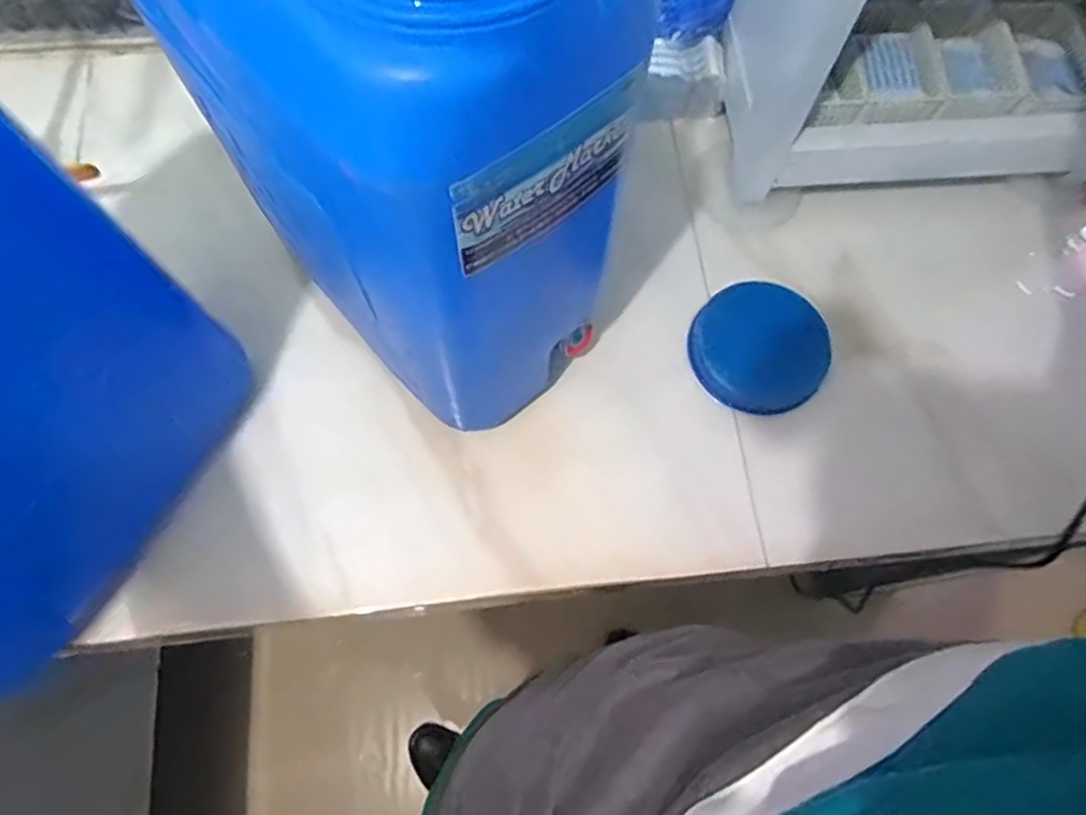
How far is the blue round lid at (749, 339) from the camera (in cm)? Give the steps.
Edges: (686, 348), (832, 348)
Physical size ≈ 13.1 cm
Size in pixels = 832 − 686 = 146 px
Focal length ≈ 680 px
Depth = focal length × physical size ÷ size in pixels = 680 × 13.1 ÷ 146 = 61.0 cm
